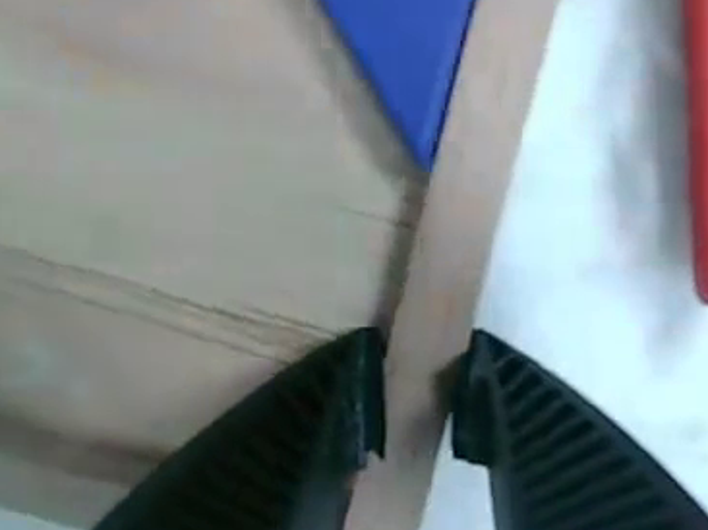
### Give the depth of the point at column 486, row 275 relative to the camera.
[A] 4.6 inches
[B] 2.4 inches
A

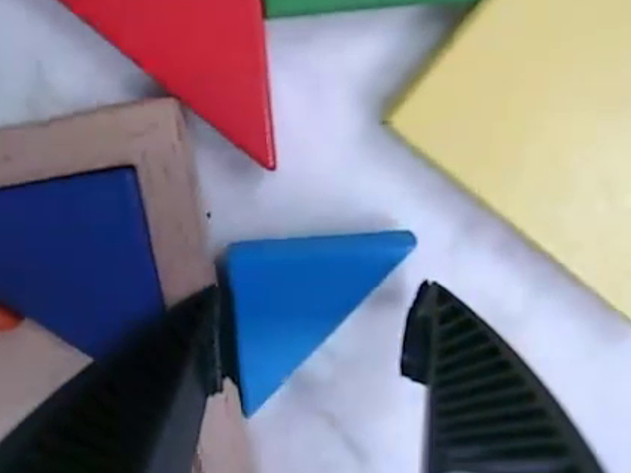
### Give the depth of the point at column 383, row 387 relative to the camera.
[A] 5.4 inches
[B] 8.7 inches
A

